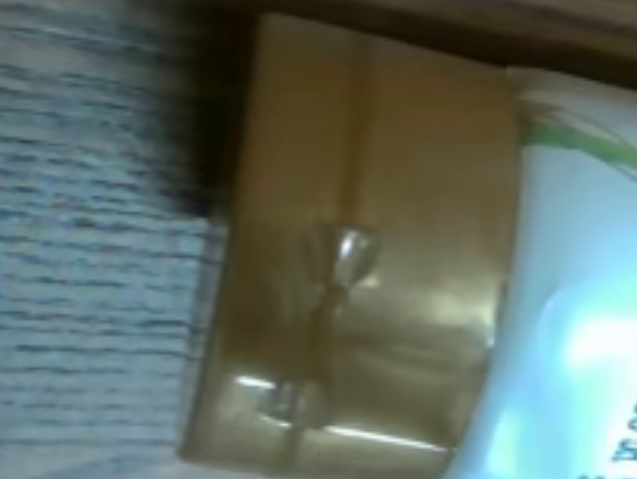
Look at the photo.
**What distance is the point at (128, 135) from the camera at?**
0.128 m

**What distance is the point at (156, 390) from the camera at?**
0.151 m

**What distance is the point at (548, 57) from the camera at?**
0.132 m

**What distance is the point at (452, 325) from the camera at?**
0.097 m

